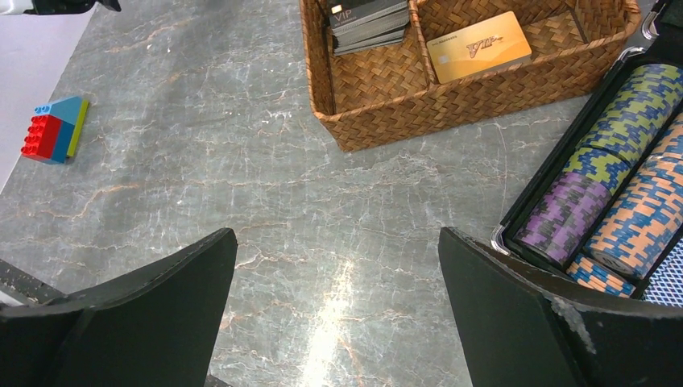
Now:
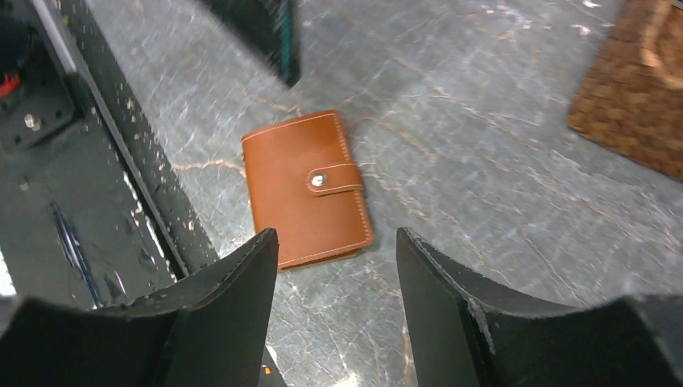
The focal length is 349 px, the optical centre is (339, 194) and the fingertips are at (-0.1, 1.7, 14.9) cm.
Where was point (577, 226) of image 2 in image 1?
[383, 200]
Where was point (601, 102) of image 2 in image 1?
[342, 131]
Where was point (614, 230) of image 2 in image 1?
[401, 187]
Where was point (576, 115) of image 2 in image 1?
[341, 143]
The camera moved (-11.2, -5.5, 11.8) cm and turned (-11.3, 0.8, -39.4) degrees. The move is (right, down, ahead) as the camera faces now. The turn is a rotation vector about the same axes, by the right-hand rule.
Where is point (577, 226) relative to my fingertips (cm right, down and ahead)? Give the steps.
In image 1: (383, 200)
Lens distortion: small
Without the rotation = (383, 200) rotated by (11.3, -0.8, 39.4) degrees = (388, 161)
Parallax in x = 388 - 577 = -189 px
Pixels from centre = 388 - 339 = 49 px
Depth = (focal length · move right - pixels from centre · move ahead) / parallax = (349 · (-11.2) - 49 · 11.8) / (-189) = (-3908.8 - 578.2) / (-189) = -4487 / (-189) = 23.7 cm
Right of the camera ≈ 16.3 cm
Down from the camera ≈ 2.2 cm
From the fingertips = (right, down, depth) - fingertips = (16.3, 2.2, 23.7) - (-0.1, 1.7, 14.9) = (16.4, 0.5, 8.8) cm
Between the fingers? no
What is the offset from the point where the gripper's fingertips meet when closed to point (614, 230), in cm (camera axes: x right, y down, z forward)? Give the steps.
In image 1: (401, 187)
Lens distortion: small
Without the rotation = (401, 187) rotated by (11.3, -0.8, 39.4) degrees = (410, 163)
Parallax in x = 410 - 614 = -204 px
Pixels from centre = 410 - 339 = 71 px
Depth = (focal length · move right - pixels from centre · move ahead) / parallax = (349 · (-11.2) - 71 · 11.8) / (-204) = (-3908.8 - 837.8) / (-204) = -4746.6 / (-204) = 23.3 cm
Right of the camera ≈ 18.6 cm
Down from the camera ≈ 2.4 cm
From the fingertips = (right, down, depth) - fingertips = (18.6, 2.4, 23.3) - (-0.1, 1.7, 14.9) = (18.7, 0.7, 8.4) cm
Between the fingers? no
